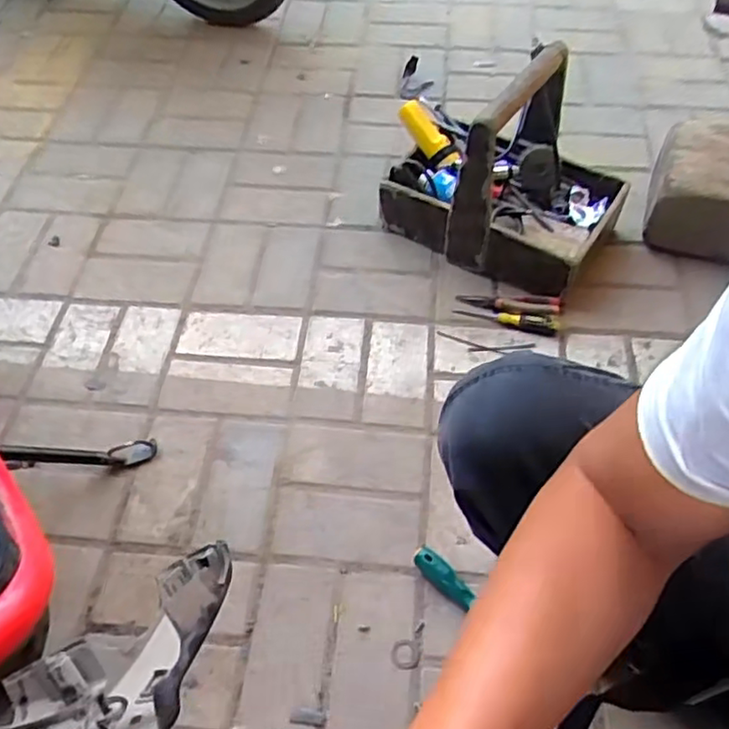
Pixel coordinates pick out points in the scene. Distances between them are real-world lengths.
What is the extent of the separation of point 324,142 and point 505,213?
0.444 metres

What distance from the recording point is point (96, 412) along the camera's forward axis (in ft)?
3.179

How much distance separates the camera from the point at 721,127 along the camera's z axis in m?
1.140

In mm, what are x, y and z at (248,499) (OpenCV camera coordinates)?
(-154, 179, 891)

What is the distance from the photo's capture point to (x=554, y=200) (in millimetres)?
1139

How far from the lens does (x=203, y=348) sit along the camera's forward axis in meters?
1.040

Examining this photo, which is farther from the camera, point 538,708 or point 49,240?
point 49,240

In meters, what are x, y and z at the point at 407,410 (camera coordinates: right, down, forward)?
(0.062, 0.066, 0.974)

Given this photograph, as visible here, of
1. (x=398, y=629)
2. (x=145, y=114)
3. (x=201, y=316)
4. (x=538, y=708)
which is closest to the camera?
(x=538, y=708)

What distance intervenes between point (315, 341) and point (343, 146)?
1.672 ft

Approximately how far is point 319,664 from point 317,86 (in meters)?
1.193

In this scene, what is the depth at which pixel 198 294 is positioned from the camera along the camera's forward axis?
1.110 meters

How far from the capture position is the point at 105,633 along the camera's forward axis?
79.7cm

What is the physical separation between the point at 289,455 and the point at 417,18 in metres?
1.299

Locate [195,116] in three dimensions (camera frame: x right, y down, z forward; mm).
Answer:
(-350, -513, 1392)

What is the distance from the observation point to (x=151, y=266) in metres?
1.143

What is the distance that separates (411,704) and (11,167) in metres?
1.175

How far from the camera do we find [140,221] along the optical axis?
1198mm

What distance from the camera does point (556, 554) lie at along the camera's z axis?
381 millimetres

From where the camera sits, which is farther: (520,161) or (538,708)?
(520,161)

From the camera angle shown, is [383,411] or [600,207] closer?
[383,411]

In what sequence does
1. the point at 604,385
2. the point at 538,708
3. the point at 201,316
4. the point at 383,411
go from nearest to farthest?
the point at 538,708
the point at 604,385
the point at 383,411
the point at 201,316

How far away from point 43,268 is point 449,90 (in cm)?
91.7
